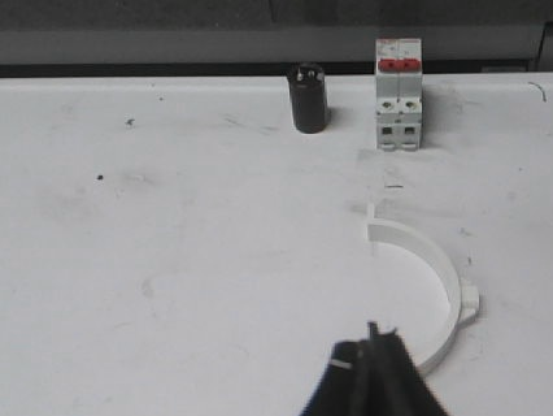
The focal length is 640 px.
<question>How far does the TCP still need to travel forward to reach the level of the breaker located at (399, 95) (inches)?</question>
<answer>~15.4 in</answer>
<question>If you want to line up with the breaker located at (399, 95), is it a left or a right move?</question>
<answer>Right</answer>
